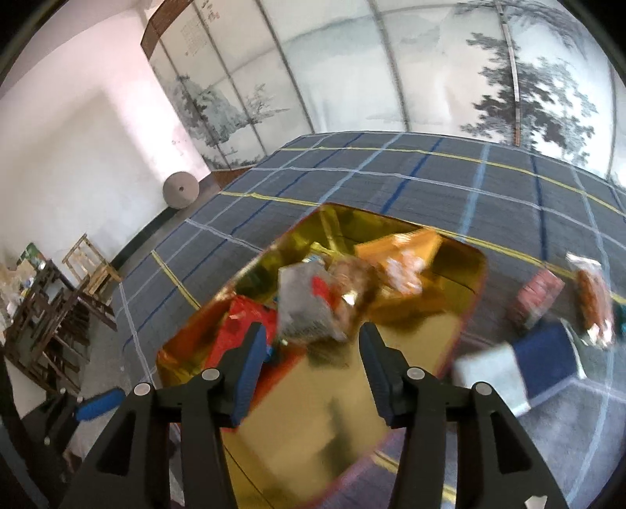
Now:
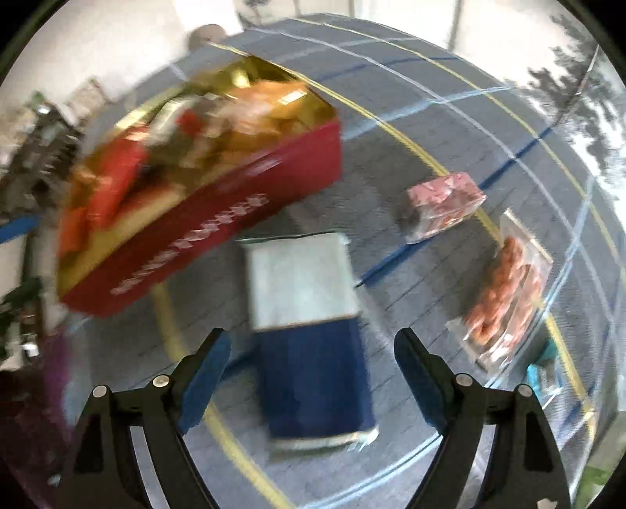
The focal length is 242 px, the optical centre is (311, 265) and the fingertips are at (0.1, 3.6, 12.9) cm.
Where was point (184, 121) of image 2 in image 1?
[319, 290]
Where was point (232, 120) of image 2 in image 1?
[391, 282]
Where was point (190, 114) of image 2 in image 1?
[322, 282]
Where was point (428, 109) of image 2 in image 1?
[477, 206]
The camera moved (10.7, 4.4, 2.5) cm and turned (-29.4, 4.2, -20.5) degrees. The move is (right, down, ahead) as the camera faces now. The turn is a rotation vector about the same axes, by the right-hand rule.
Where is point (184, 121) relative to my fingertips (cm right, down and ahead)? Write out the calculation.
Same point in image 1: (319, 290)
Lens distortion: too large to triangulate
Depth ≈ 14.6 cm
Right of the camera ≈ -10.0 cm
Down from the camera ≈ -11.4 cm
From the fingertips = (right, down, depth) - fingertips = (-10.0, -11.4, 14.6) - (0.1, 3.6, 12.9) = (-10.1, -15.0, 1.7) cm
Would closing now pinch that exact spot? no
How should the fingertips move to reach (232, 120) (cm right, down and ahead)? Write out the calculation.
Same point in image 1: (391, 282)
Lens distortion: too large to triangulate
Depth ≈ 13.5 cm
Right of the camera ≈ -5.3 cm
Down from the camera ≈ -9.8 cm
From the fingertips = (right, down, depth) - fingertips = (-5.3, -9.8, 13.5) - (0.1, 3.6, 12.9) = (-5.4, -13.4, 0.6) cm
Would closing now pinch that exact spot? no
